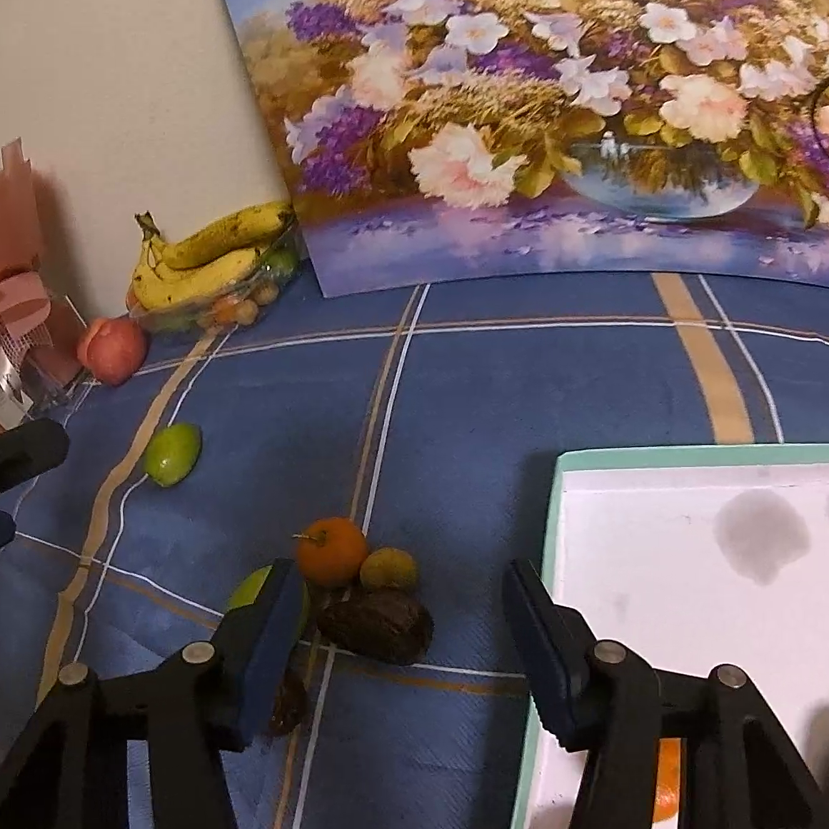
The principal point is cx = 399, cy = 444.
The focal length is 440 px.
Compute the position of the flower painting relative to the camera in cm. Axis convention: x right, y down, z forward. (4.7, -24.8, 25.2)
